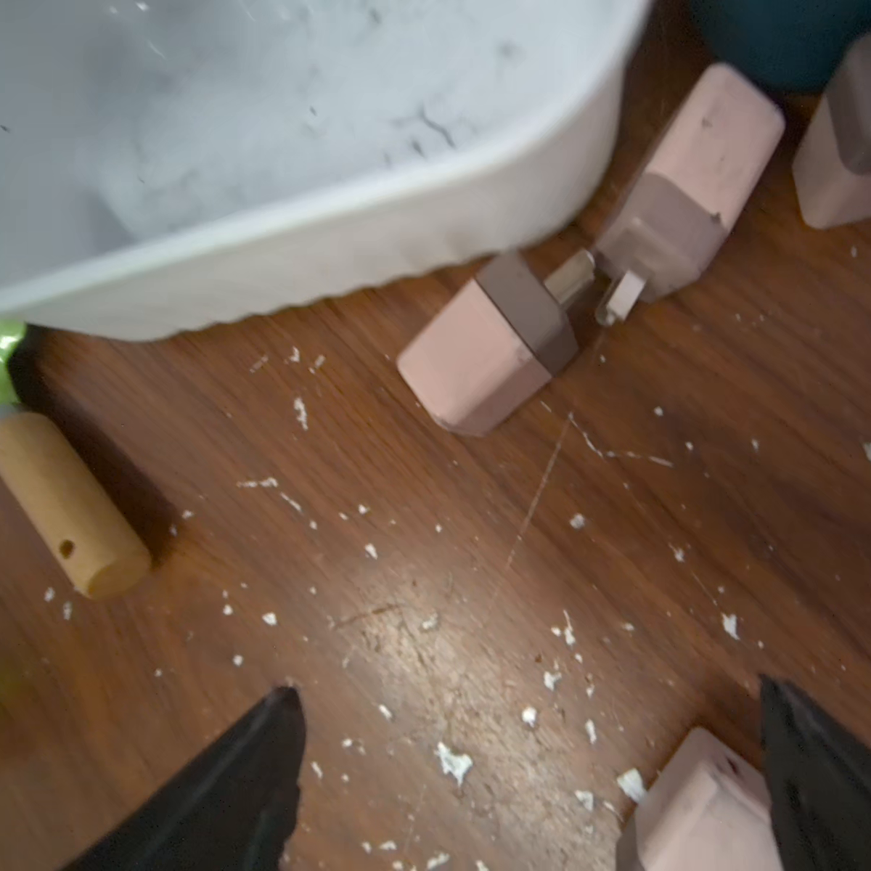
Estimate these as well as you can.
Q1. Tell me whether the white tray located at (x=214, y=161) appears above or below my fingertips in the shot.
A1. above

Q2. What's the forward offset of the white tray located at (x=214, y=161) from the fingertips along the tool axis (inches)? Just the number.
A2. 6.2

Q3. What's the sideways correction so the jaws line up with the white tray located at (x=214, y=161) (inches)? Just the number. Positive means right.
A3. -4.7

